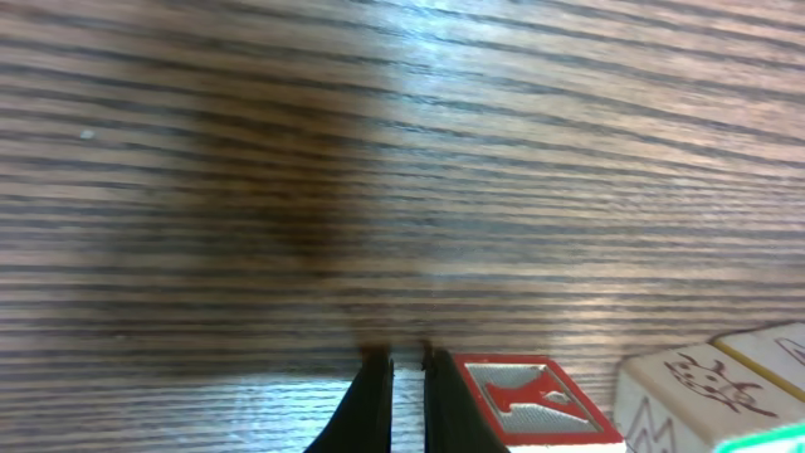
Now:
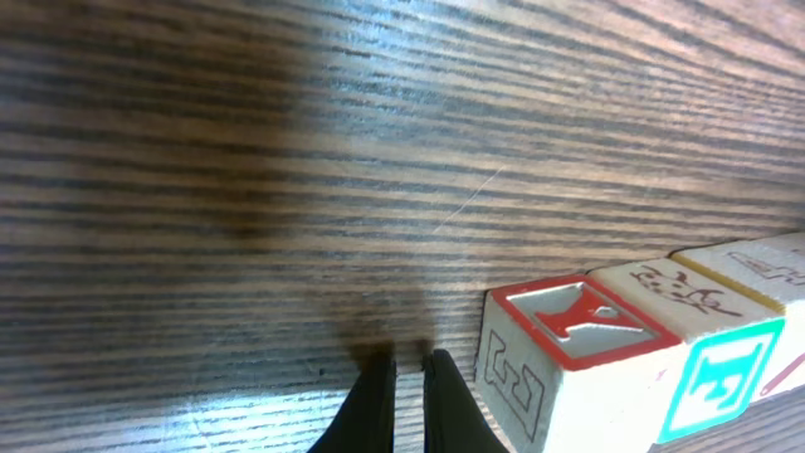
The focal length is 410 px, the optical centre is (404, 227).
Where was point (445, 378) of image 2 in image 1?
on the gripper
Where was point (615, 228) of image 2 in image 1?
[657, 317]
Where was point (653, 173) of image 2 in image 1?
[691, 266]
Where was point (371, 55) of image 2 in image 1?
[428, 199]
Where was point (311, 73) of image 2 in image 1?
[382, 216]
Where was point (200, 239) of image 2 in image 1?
[299, 340]
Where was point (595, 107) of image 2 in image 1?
[626, 217]
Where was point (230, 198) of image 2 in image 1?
[321, 309]
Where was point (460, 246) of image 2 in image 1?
[508, 338]
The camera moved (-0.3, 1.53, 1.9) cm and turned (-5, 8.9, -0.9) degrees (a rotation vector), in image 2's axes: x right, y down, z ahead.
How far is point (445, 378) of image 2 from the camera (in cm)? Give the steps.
Match in image 1: it moves with the camera, so can't triangulate
Depth ≈ 7.8 cm
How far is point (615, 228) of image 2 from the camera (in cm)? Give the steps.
Match in image 1: (657, 317)
Lens distortion: small
With the camera's turn undone = (657, 317) rotated by (5, -8.9, 0.9) degrees = (572, 278)
Parallax in y = 278 - 228 = 50 px
Pixels from centre = 278 - 227 = 51 px
Depth = (focal length * move down - pixels from centre * move ahead) / parallax = (410 * 1.53 - 51 * 1.9) / 50 = (627.3 - 96.9) / 50 = 530.4 / 50 = 10.6 cm
